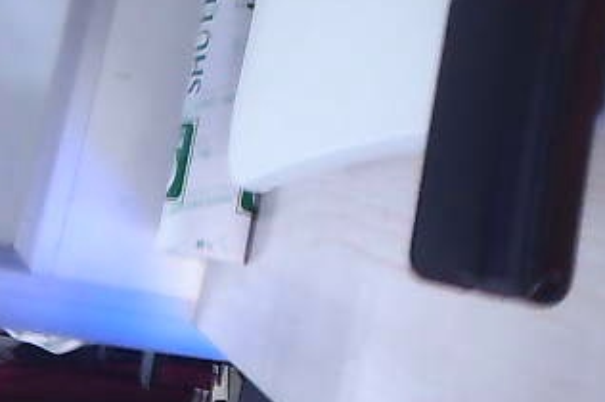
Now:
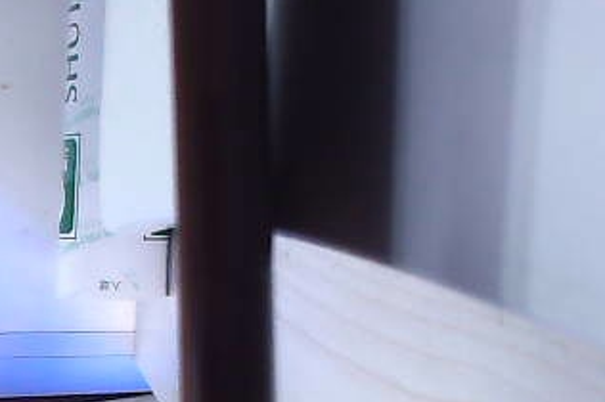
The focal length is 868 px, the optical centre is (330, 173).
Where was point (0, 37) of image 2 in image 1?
[130, 36]
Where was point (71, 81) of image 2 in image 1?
[196, 76]
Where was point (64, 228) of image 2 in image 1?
[172, 194]
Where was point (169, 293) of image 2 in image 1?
[248, 262]
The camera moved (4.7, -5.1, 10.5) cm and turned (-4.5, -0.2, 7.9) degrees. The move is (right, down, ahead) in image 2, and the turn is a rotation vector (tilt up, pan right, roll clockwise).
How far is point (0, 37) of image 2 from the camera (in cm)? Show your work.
Match in image 1: (130, 36)
Lens distortion: small
Corrected for the turn = (130, 36) rotated by (4.5, 0.2, -7.9) degrees = (108, -5)
Parallax in x = 108 − 0 = 108 px
Pixels from centre = 108 − 330 = -222 px
Depth = (focal length × move right − pixels from centre × move ahead) ÷ parallax = (868 × 4.7 − (-222) × 10.5) ÷ 108 = (4079.6 − (-2331)) ÷ 108 = 6410.6 ÷ 108 = 59.4 cm
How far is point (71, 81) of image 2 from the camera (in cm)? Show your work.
Match in image 1: (196, 76)
Lens distortion: small
Corrected for the turn = (196, 76) rotated by (4.5, 0.2, -7.9) degrees = (181, 26)
Parallax in x = 181 − 71 = 110 px
Pixels from centre = 181 − 330 = -149 px
Depth = (focal length × move right − pixels from centre × move ahead) ÷ parallax = (868 × 4.7 − (-149) × 10.5) ÷ 110 = (4079.6 − (-1564.5)) ÷ 110 = 5644.1 ÷ 110 = 51.3 cm
